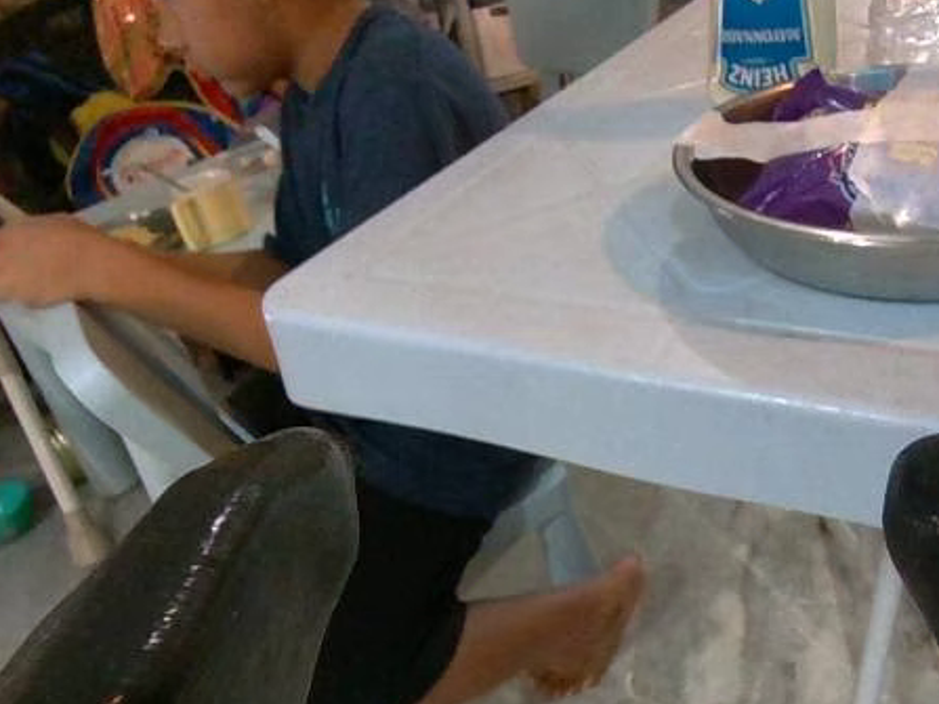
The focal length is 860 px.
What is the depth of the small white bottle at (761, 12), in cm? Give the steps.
True size ~ 5.4 cm
Opposite edges: (713, 12), (835, 12)
Size in pixels = 835 - 713 = 122 px
Depth = focal length * true size / size in pixels = 860 * 5.4 / 122 = 38.1 cm
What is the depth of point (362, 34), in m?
0.751
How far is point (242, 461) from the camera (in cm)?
8.0
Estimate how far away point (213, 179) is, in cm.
117.1
